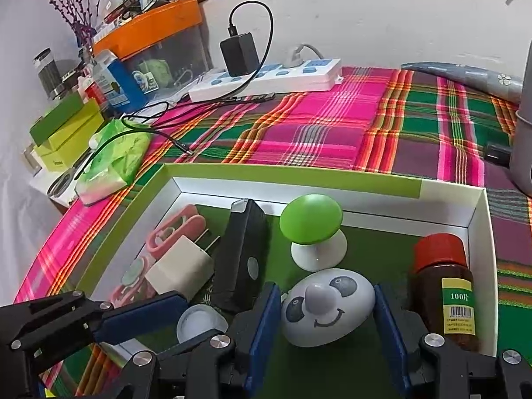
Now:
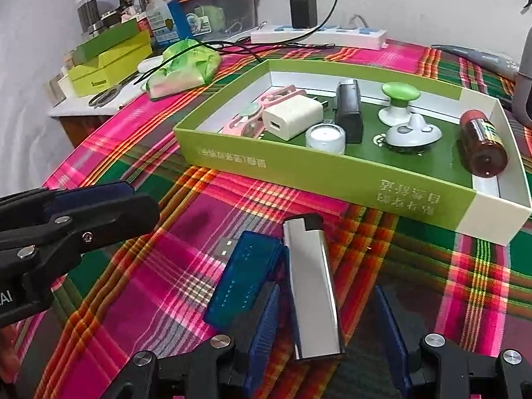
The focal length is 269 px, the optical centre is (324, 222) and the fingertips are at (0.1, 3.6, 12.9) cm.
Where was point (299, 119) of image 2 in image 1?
[178, 287]
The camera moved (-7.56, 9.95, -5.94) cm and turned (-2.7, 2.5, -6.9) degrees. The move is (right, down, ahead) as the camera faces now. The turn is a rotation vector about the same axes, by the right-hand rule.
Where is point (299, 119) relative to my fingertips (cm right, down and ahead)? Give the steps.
In image 1: (178, 287)
Lens distortion: too large to triangulate
Depth by eye: about 19.3 cm
Right of the camera: about -1.8 cm
Down from the camera: about -7.8 cm
Offset = (right, down, depth) - fingertips = (-1.8, -7.8, 19.3) - (0.1, 3.6, 12.9) = (-1.9, -11.4, 6.4) cm
If I closed now, would that point be between the fingertips? no
